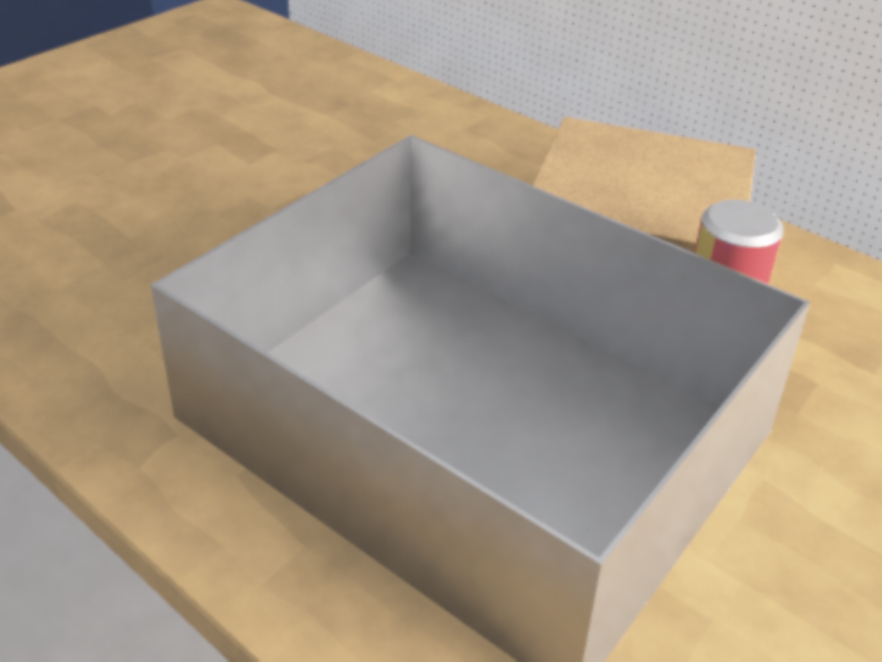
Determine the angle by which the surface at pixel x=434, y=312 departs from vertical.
90 deg
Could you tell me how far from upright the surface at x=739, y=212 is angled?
90 deg
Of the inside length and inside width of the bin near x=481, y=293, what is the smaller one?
24.7 cm
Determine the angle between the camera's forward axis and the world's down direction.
50 deg
